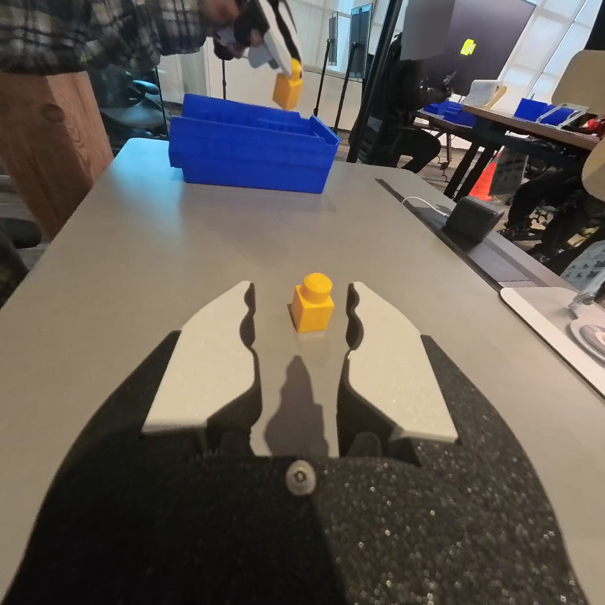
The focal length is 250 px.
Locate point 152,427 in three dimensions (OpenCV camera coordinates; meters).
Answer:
(-0.036, 0.030, 0.061)

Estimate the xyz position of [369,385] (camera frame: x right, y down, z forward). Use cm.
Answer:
(1.9, 2.4, 7.2)

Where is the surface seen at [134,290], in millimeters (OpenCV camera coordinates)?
(-174, -12, 263)

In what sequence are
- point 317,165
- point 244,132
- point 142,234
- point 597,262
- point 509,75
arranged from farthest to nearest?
point 509,75
point 597,262
point 317,165
point 244,132
point 142,234

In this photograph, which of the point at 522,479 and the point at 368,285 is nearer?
the point at 522,479

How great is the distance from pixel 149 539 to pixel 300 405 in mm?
174

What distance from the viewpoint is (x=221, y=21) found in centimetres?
37.0

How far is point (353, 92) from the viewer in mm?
4388

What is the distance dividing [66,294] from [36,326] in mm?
40

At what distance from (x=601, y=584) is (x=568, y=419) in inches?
4.88

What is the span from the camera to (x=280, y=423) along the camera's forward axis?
0.639 ft

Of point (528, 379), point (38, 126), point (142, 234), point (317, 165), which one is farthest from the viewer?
point (38, 126)

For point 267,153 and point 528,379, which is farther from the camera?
point 267,153

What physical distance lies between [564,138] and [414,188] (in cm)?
130.1

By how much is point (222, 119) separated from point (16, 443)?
2.080 ft

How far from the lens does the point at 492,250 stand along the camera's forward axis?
1.579 ft

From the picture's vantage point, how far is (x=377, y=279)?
1.154 feet

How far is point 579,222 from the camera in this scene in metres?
1.77

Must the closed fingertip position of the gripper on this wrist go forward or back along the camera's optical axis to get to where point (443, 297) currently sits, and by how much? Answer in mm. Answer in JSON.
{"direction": "forward", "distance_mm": 203}

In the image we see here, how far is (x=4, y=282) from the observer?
0.27m

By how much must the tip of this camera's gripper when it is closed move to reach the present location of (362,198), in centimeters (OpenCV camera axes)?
(13.2, -21.9, 41.3)

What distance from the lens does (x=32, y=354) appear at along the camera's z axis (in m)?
0.20

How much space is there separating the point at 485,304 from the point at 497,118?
6.351ft

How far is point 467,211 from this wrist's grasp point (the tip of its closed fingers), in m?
0.49

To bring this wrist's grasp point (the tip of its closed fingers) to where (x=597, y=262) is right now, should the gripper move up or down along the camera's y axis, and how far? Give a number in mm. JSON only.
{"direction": "up", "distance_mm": 183}

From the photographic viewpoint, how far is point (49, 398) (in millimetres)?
180

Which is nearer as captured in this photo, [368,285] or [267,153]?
[368,285]
